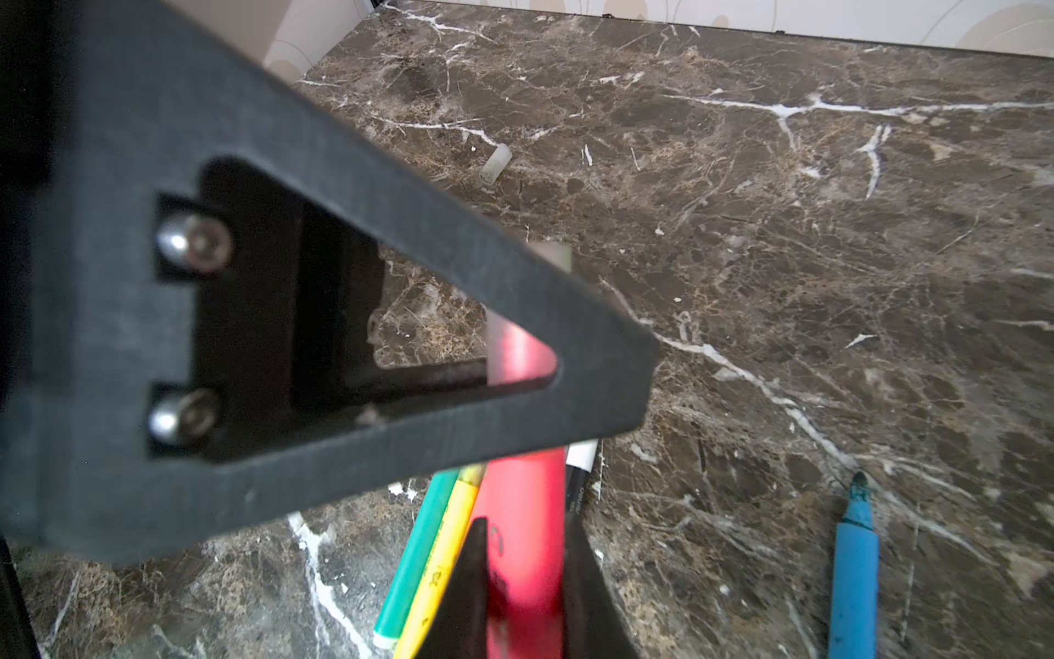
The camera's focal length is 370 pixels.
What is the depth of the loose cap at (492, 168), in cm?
33.7
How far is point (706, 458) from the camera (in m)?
0.208
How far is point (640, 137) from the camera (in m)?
0.327
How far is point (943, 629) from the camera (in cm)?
15.8
